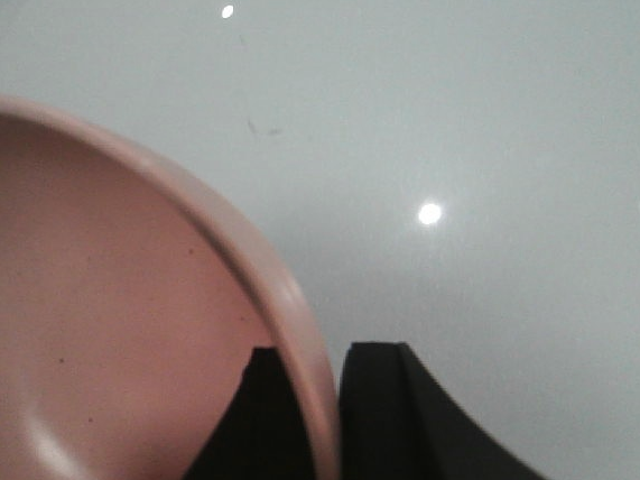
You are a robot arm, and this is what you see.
Query: Find the distance between pixel x=187, y=48 and the camera. Measure in millimetres. Just the number.
Result: 468
Query: Find the distance between the bowl at x=99, y=319 and the camera. Measure in millimetres. Just the number.
Result: 153
Query: Find the distance between pixel x=465, y=57 and the camera. Measure in millimetres. Just the number.
Result: 353
Query: Find the distance between pixel x=594, y=38 and the camera. Measure in millimetres. Just the number.
Result: 325
